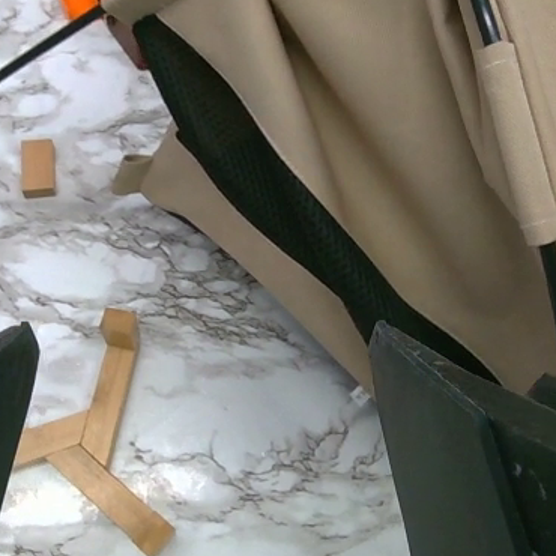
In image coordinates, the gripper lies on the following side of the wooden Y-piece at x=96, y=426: right.
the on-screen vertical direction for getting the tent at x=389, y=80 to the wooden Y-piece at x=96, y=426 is down
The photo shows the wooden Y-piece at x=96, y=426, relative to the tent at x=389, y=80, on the left.
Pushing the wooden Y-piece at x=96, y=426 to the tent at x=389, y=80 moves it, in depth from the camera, closer
